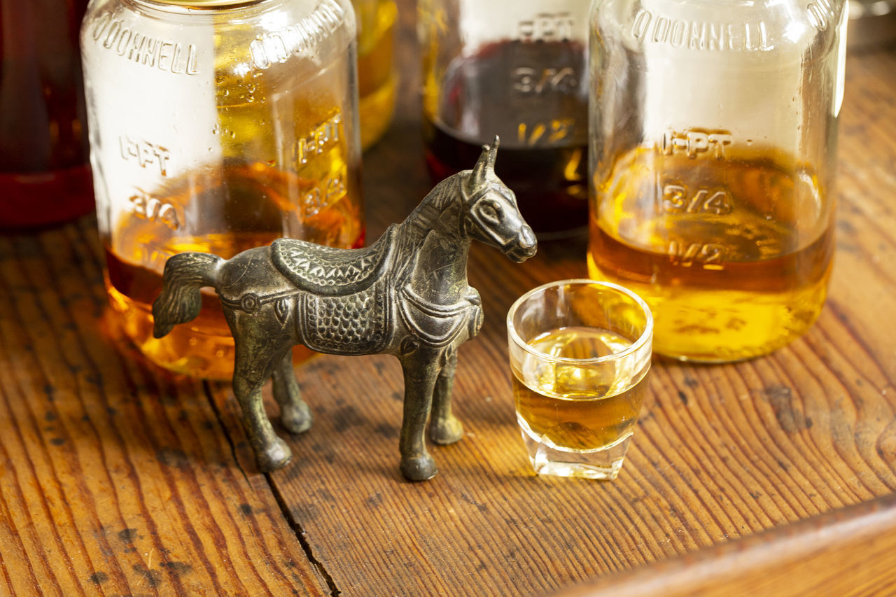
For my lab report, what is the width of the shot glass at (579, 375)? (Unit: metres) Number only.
0.045
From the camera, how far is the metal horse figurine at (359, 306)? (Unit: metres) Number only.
0.549
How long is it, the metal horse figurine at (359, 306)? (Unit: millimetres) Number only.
123
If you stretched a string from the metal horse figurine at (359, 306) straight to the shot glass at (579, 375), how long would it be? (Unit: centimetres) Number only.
8.0
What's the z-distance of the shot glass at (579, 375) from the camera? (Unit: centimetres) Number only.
57.7
